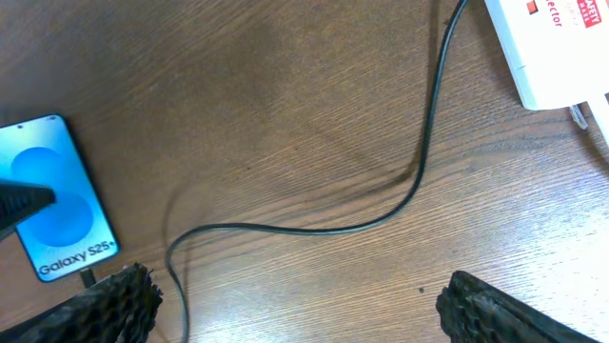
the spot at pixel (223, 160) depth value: 277 mm
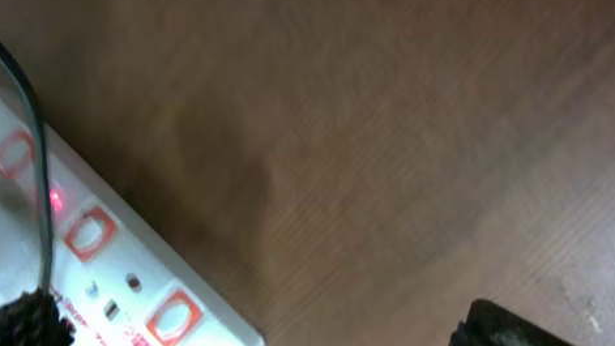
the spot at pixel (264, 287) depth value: 198 mm
